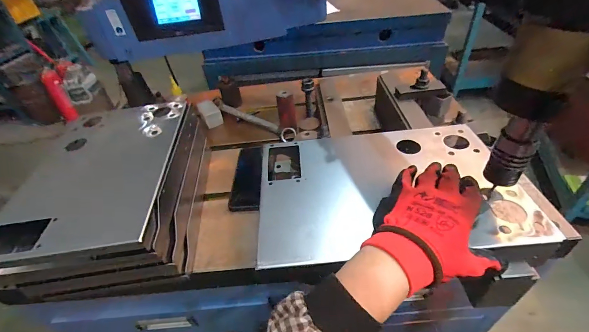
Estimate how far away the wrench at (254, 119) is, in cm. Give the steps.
Edges: (212, 102), (296, 136)
True size parallel to the image plane ≈ 22.3 cm
Size in pixels = √((296 − 212)² + (136 − 102)²) = 91 px
Focal length ≈ 290 px
Distance = focal length × true size ÷ size in pixels = 290 × 22.3 ÷ 91 = 71.1 cm
